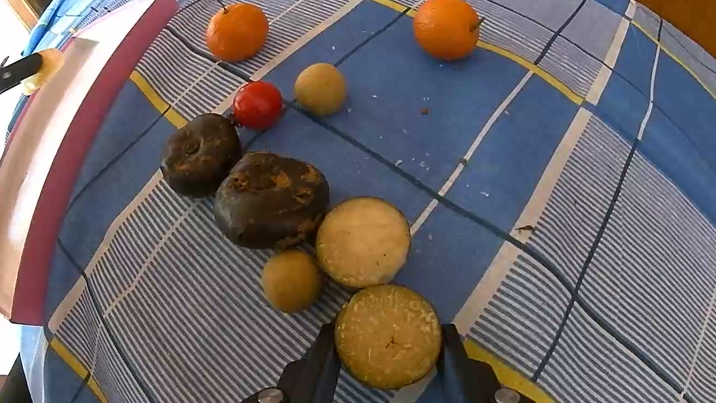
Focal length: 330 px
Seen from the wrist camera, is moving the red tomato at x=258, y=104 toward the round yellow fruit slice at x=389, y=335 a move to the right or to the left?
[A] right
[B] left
A
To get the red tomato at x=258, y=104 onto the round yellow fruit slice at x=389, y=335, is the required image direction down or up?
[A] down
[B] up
A
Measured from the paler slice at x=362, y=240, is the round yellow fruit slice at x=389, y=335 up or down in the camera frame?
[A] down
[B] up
A
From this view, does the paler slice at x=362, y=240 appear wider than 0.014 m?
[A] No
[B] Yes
B
